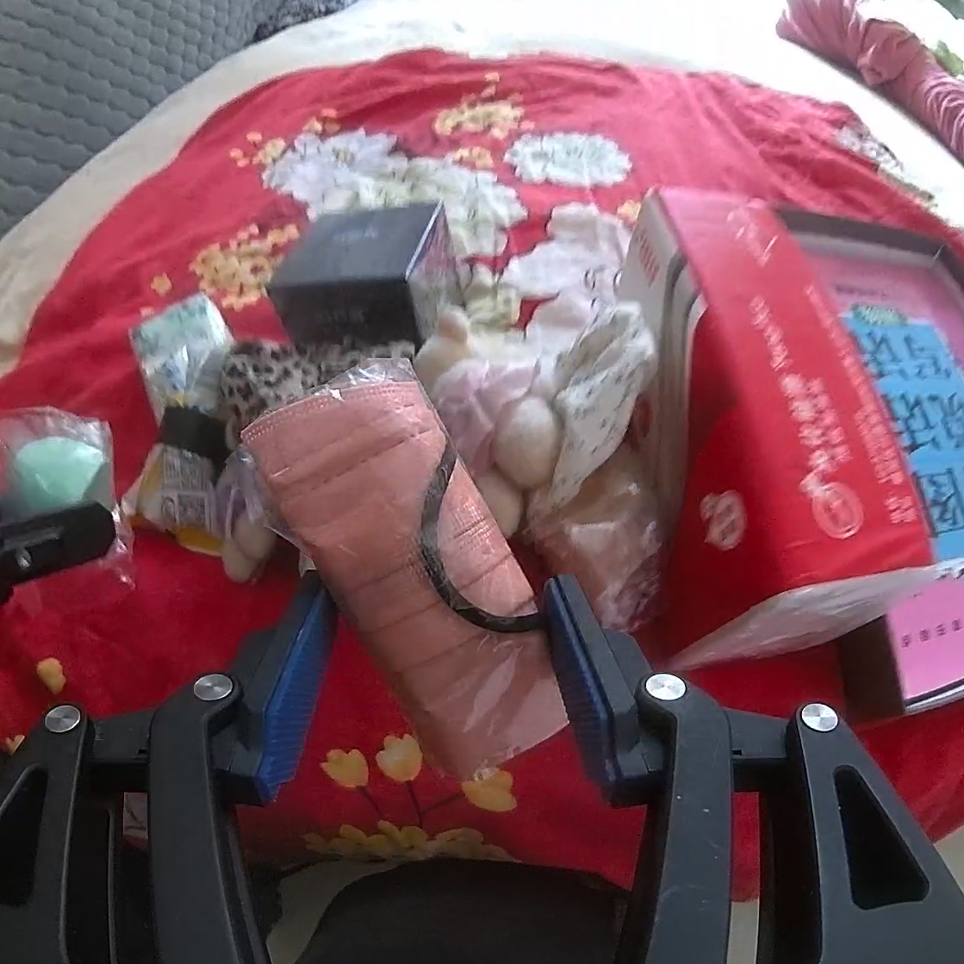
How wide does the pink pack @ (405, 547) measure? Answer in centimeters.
3.8 centimeters

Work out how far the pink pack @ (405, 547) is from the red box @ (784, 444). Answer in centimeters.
10.7 centimeters

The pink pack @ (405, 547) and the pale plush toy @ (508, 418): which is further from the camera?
the pale plush toy

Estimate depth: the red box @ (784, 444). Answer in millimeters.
128 millimeters

